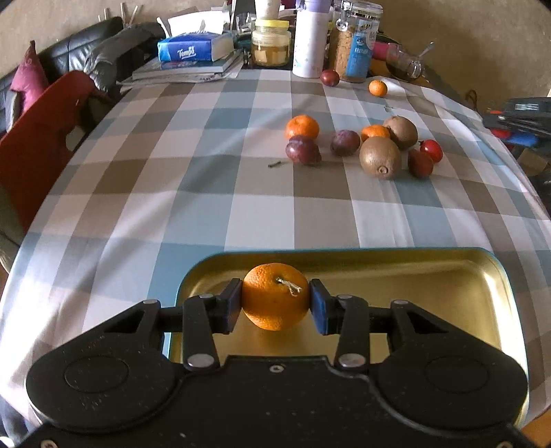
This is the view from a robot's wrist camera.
The spot at pixel column 481, row 318: less than 3 in from camera? No
please estimate depth for the spot at pixel column 382, row 234
(Unit: inches) 9.9 in
Which is nearest the camera out of the spot at pixel column 277, row 146 and the spot at pixel column 138, row 104? The spot at pixel column 277, row 146
How far from the camera would you say the spot at pixel column 203, row 93 is, in inches? 16.5 in
Where along the depth axis is the spot at pixel column 301, row 59, counting from the camera, in inches? 17.6 in
